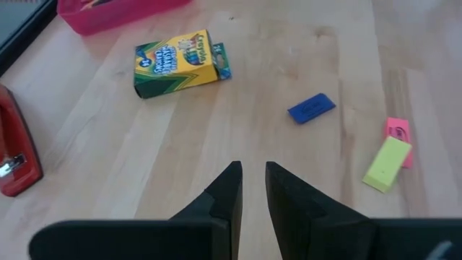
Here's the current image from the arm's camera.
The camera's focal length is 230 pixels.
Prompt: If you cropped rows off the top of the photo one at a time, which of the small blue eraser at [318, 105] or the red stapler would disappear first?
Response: the small blue eraser

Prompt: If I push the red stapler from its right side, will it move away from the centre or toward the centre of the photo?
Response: away from the centre

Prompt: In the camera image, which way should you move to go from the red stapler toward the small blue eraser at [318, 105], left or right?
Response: right

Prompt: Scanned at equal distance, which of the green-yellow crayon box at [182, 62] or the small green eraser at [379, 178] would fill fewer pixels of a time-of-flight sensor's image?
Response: the small green eraser

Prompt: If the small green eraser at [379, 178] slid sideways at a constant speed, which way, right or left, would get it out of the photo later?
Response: left

